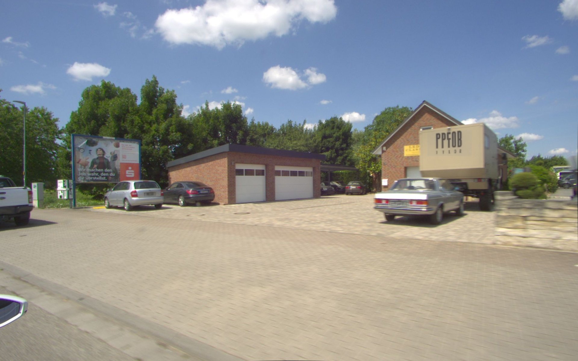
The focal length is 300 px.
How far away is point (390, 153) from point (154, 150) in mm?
17740

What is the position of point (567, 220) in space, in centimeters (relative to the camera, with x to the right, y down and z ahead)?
(505, 61, 538)

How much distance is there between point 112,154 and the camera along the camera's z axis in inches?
744

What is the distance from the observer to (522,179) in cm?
760

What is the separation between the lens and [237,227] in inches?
349

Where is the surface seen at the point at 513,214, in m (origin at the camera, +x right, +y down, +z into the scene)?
(4.39, 0.53, 5.79)

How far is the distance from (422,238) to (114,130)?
22.2 meters

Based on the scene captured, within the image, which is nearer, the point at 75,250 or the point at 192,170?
the point at 75,250

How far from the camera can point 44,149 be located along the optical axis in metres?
28.2

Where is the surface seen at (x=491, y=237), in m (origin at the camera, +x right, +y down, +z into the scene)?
(4.62, 1.13, 6.75)

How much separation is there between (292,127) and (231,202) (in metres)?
22.5

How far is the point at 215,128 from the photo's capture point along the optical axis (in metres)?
26.9

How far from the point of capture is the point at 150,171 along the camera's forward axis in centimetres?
2201

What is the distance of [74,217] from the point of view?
12.4 meters

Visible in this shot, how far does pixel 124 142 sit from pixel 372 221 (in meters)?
17.2

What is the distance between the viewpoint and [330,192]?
28.9 m

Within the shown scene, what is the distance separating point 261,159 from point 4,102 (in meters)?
26.3

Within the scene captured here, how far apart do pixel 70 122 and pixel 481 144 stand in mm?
31240

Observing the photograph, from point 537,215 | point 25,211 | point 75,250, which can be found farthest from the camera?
point 25,211

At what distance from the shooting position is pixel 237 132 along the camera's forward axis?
93.0 feet

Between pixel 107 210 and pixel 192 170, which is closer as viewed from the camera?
pixel 107 210

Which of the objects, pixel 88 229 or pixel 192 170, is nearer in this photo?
pixel 88 229

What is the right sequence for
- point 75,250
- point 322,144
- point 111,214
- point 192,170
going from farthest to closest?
point 322,144
point 192,170
point 111,214
point 75,250
